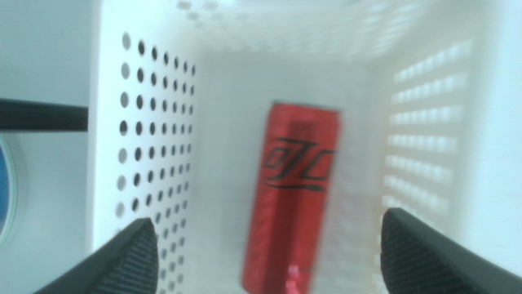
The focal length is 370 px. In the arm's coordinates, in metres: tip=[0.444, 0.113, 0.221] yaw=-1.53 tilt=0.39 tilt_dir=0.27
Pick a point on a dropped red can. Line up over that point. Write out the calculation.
Dropped red can: pixel (295, 207)
Spot straight below the gripper: (285, 201)
Error right in the image ≈ 0.006 m
Error up in the image ≈ -0.003 m
Image right, in the arm's axes = (cos(yaw), sin(yaw)) = (cos(-1.53), sin(-1.53)) = (0.041, -0.999)
Image up, in the arm's axes = (-sin(yaw), cos(yaw)) = (0.999, 0.041)
Move = error right × image right + error up × image up = 0.006 × (0.041, -0.999) + (-0.003) × (0.999, 0.041) = (-0.003, -0.006) m
New position = tip + move = (0.444, 0.113) + (-0.003, -0.006) = (0.441, 0.107) m
Distance to move = √((-0.003)² + (-0.006)²) = 0.007 m
Lined up to begin with (within 0.02 m)? 0.007 < 0.02, so yes
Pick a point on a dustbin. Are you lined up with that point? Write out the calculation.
Dustbin: pixel (139, 164)
Spot straight below the gripper: (285, 201)
Error right in the image ≈ -0.079 m
Error up in the image ≈ 0.025 m
Image right, in the arm's axes = (cos(yaw), sin(yaw)) = (cos(-1.53), sin(-1.53)) = (0.041, -0.999)
Image up, in the arm's axes = (-sin(yaw), cos(yaw)) = (0.999, 0.041)
Move = error right × image right + error up × image up = -0.079 × (0.041, -0.999) + 0.025 × (0.999, 0.041) = (0.022, 0.080) m
New position = tip + move = (0.444, 0.113) + (0.022, 0.080) = (0.466, 0.193) m
Distance to move = √(0.022² + 0.080²) = 0.083 m
Lined up (within 0.02 m)? 0.083 ≥ 0.02, so no
